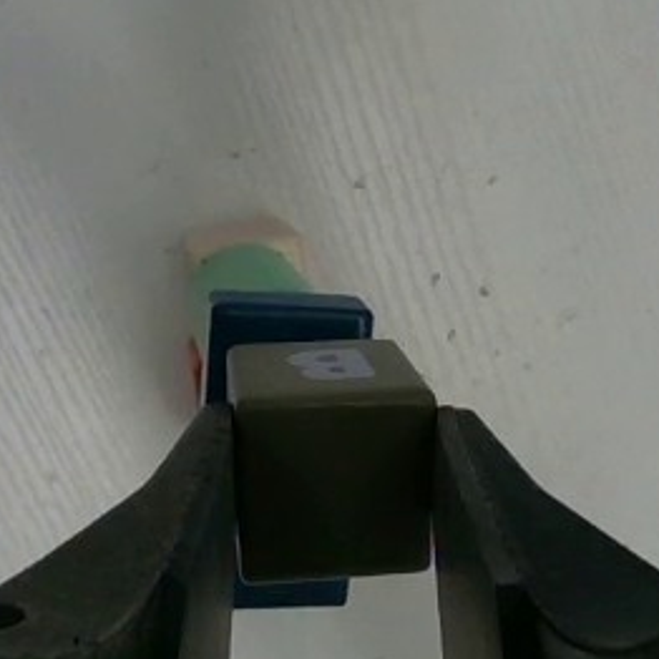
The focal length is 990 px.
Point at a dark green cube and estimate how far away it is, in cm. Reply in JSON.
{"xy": [330, 461], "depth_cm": 14.1}
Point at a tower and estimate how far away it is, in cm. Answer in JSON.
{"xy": [280, 310], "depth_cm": 17.6}
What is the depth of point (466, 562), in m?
0.087
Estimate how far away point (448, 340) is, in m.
0.295
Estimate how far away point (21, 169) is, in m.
0.260
